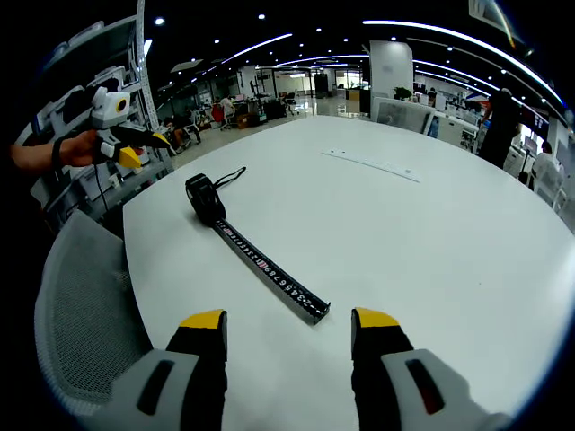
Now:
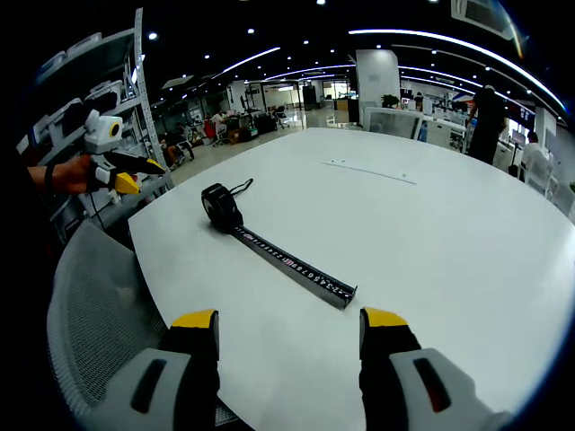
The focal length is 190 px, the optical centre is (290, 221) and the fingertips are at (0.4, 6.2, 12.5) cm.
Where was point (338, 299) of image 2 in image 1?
[309, 313]
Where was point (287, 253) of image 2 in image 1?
[262, 254]
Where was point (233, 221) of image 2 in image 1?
[215, 214]
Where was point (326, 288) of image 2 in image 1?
[297, 300]
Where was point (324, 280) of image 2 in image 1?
[297, 290]
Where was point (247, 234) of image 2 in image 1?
[227, 229]
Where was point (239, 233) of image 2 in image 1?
[220, 228]
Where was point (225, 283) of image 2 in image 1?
[200, 280]
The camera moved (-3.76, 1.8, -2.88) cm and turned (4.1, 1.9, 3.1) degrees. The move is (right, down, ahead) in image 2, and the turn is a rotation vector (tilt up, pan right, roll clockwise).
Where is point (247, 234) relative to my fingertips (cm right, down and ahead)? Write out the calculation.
Match in image 1: (227, 229)
Lens distortion: small
Without the rotation = (227, 229) rotated by (-4.1, -1.9, -3.1) degrees = (220, 246)
Disparity in x = 220 − 247 = -27 px
Pixels from centre = 220 − 290 = -70 px
Depth = (focal length × move right − pixels from centre × move ahead) / disparity = (190 × (-3.76) − (-70) × (-2.88)) / (-27) = (-714.4 − 201.6) / (-27) = -916 / (-27) = 33.9 cm
Right of the camera ≈ -7.9 cm
Down from the camera ≈ 2.3 cm
Offset = (right, down, depth) − fingertips = (-7.9, 2.3, 33.9) − (0.4, 6.2, 12.5) = (-8.3, -3.9, 21.4) cm
Between the fingers? no
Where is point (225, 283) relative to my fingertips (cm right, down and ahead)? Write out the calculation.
Match in image 1: (200, 280)
Lens distortion: too large to triangulate
Depth by eye ≈ 26.2 cm
Right of the camera ≈ -9.7 cm
Down from the camera ≈ 9.2 cm
Offset = (right, down, depth) − fingertips = (-9.7, 9.2, 26.2) − (0.4, 6.2, 12.5) = (-10.1, 3.0, 13.7) cm
Between the fingers? no
